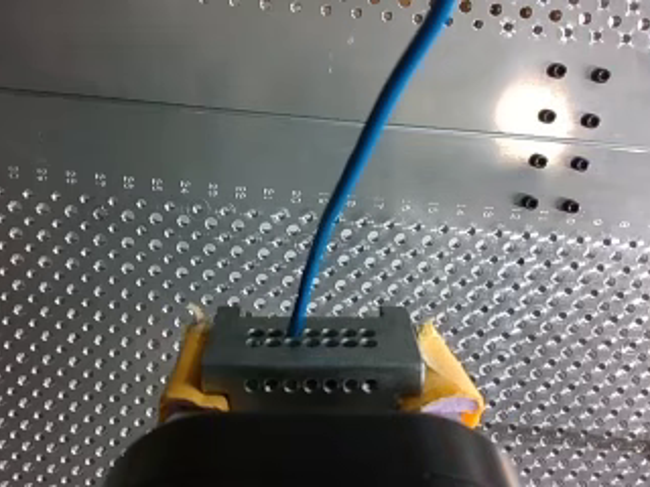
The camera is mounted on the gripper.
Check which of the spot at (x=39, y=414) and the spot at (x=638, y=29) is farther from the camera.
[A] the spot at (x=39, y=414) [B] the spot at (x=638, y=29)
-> A
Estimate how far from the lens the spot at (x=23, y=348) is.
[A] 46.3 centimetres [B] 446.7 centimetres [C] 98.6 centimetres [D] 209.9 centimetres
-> A
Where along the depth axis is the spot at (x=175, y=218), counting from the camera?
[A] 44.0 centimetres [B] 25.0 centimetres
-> A
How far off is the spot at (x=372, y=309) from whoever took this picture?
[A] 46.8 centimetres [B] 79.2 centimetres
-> A
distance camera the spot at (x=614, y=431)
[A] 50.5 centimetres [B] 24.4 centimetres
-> A
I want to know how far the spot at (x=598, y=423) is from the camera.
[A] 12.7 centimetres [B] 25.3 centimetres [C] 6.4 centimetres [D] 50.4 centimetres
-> D
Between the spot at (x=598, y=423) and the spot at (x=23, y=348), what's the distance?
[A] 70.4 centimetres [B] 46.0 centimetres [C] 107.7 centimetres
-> B
